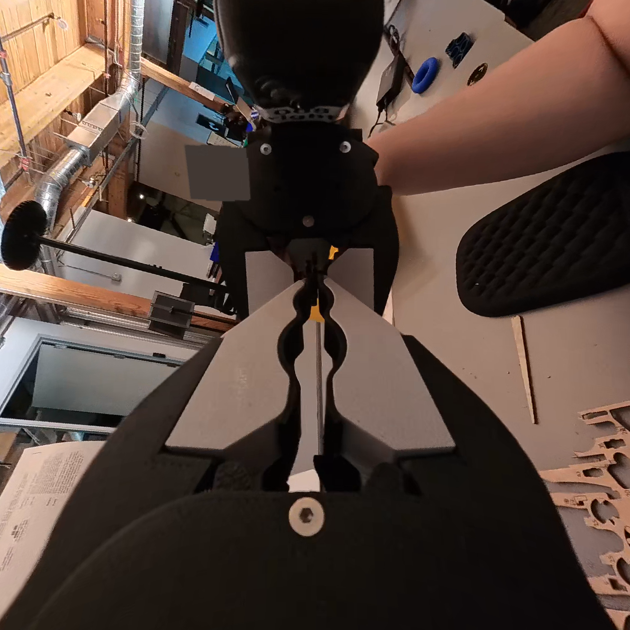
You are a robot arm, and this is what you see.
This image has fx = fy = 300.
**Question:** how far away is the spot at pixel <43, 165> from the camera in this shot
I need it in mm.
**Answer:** ~4311 mm

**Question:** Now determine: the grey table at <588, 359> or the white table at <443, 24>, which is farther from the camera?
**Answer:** the white table

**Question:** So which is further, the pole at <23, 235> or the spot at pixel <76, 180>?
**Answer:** the spot at pixel <76, 180>

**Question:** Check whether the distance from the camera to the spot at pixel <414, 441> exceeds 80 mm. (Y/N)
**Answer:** N

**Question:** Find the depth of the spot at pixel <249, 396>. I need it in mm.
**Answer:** ~77 mm

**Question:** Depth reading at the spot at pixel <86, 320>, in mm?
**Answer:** ~4295 mm

